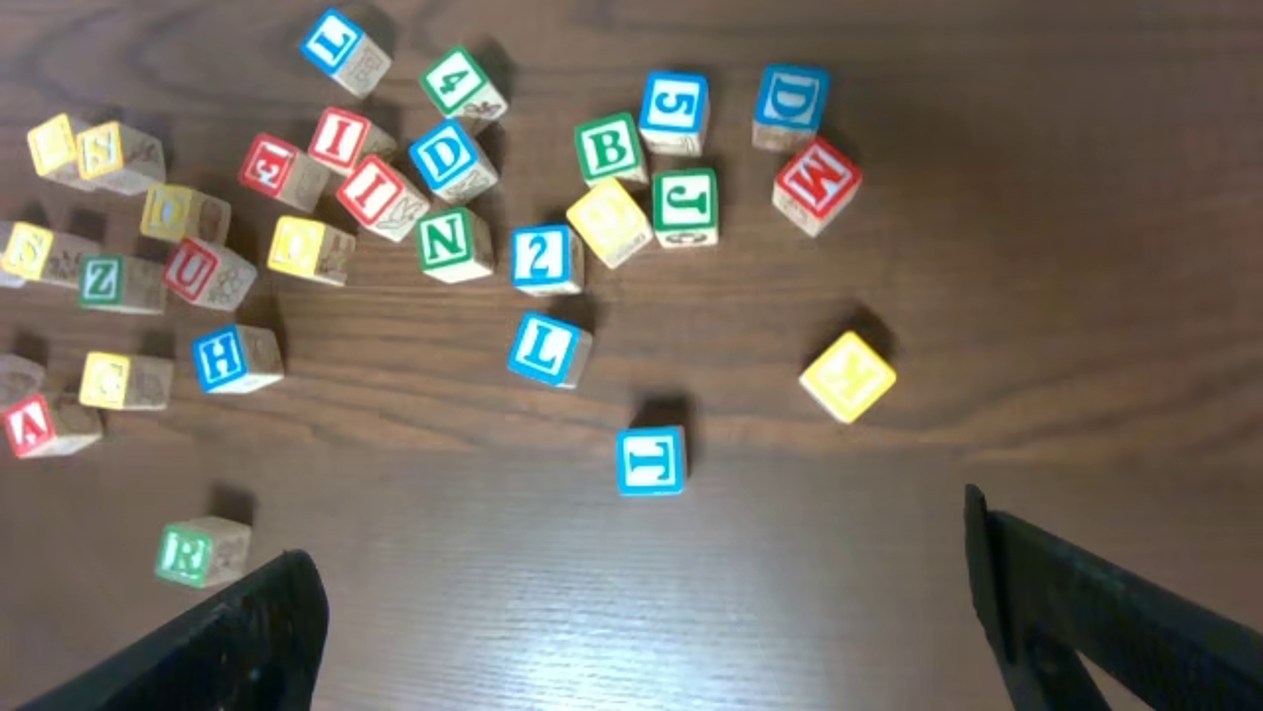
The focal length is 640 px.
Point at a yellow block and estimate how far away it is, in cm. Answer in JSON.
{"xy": [103, 392], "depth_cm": 36.2}
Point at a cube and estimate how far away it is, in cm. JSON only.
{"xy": [239, 362], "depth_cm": 34.7}
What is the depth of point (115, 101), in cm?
41.6
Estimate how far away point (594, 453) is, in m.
0.338
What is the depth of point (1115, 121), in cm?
30.6
